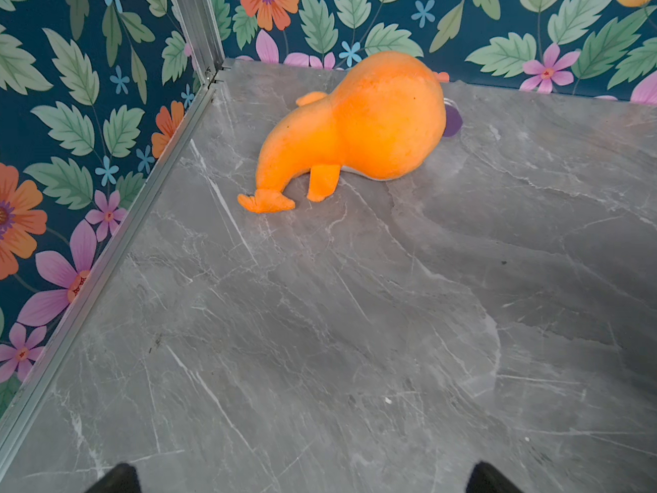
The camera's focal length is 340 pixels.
<question>fingers to the orange plush toy located at (370, 129) how far
Use cm. Return JSON.</question>
<answer>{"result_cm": 30.1}</answer>
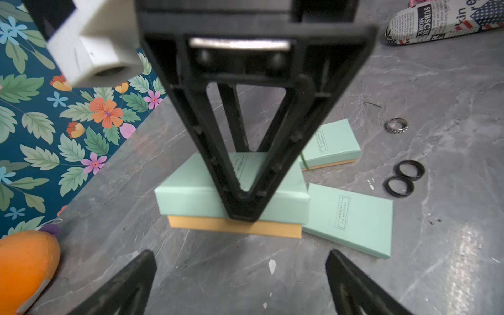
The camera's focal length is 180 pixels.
<question>fingers to the mint-green box located at (350, 218) how far
Use cm. Return JSON.</question>
<answer>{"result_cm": 13.6}</answer>
